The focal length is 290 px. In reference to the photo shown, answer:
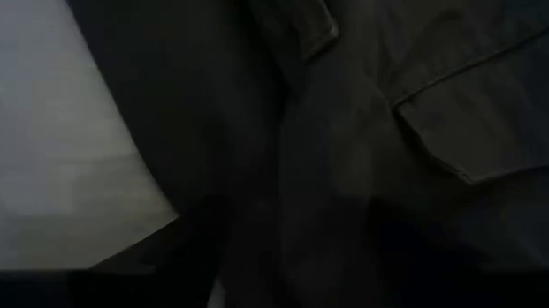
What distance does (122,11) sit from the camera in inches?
3.66

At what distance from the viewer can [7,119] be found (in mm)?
83

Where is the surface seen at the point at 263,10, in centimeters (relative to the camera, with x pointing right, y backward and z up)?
(-0.4, -9.7, 4.9)

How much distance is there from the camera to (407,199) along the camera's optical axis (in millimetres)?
106

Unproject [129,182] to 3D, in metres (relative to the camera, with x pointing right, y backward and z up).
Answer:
(-0.048, -0.094, -0.009)

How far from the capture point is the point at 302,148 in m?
0.098

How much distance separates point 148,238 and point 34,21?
0.253ft

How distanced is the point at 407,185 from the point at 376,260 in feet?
0.098

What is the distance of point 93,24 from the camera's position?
3.61 inches

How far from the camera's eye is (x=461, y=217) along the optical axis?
108 mm

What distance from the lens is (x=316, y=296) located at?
3.96 inches

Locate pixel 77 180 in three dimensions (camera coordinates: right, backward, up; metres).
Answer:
(-0.062, -0.088, -0.008)

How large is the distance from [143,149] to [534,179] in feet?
0.469

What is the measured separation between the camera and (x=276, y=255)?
0.100m

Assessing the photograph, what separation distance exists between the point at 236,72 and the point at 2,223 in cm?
8.2

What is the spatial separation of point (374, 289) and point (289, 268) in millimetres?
32

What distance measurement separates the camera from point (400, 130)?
0.339 ft

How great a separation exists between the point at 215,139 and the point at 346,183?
0.047 metres
